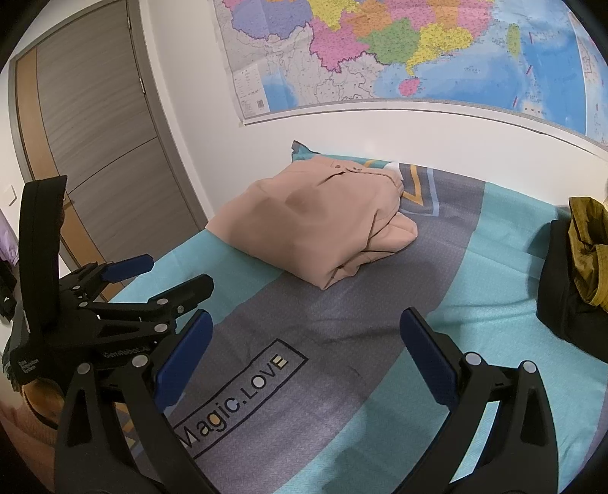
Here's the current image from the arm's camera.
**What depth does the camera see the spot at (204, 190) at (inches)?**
From the look of it, the spot at (204, 190) is 54.2 inches from the camera.

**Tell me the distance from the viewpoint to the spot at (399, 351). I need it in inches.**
From the lens, the spot at (399, 351) is about 6.8 inches away.

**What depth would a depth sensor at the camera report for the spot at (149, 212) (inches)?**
The spot at (149, 212) appears at a camera distance of 45.7 inches.

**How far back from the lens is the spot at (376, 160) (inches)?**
From the viewpoint of this photo, the spot at (376, 160) is 15.7 inches away.

